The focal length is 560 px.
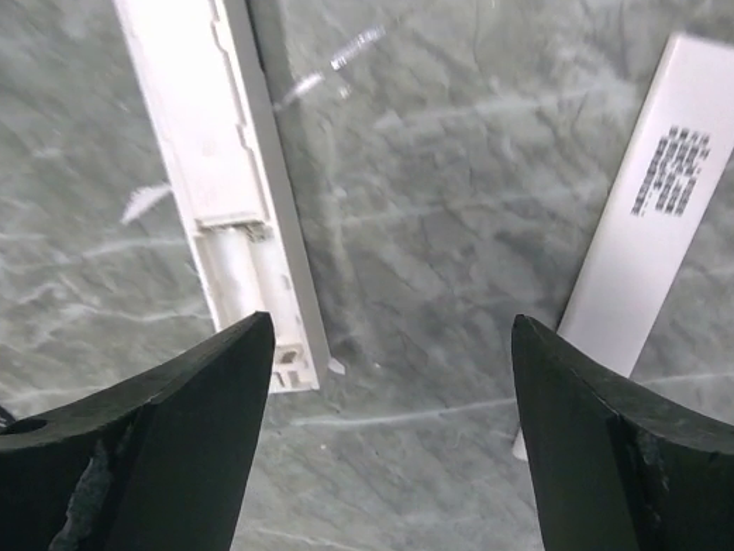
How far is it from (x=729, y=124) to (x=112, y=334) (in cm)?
22.0

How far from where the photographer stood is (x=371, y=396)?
0.209m

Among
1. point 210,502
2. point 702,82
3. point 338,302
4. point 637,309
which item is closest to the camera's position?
point 210,502

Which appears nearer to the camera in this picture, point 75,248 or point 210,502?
point 210,502

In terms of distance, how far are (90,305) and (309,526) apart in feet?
0.415

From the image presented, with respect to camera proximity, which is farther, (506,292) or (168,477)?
(506,292)

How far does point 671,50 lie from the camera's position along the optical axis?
0.472 ft

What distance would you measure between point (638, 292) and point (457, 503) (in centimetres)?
11.3

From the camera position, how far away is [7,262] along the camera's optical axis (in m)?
0.212

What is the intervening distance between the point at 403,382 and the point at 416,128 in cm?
9.2

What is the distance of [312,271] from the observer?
0.634ft

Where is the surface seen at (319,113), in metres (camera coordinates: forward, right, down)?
(0.171, -0.015, -0.050)

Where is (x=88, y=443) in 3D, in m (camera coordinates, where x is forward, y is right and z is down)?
(0.071, -0.034, 0.020)

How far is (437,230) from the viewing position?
0.180 metres

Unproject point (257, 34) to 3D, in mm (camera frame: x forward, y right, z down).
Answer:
(165, -32, -71)

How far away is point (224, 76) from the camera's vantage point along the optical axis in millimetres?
148

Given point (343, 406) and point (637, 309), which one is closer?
point (637, 309)

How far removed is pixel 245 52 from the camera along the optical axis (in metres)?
0.151

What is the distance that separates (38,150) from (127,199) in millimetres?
33

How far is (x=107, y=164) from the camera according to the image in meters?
0.190

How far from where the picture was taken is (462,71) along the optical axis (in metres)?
0.159

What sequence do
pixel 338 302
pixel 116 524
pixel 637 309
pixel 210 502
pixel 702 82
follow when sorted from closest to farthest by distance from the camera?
1. pixel 116 524
2. pixel 210 502
3. pixel 702 82
4. pixel 637 309
5. pixel 338 302
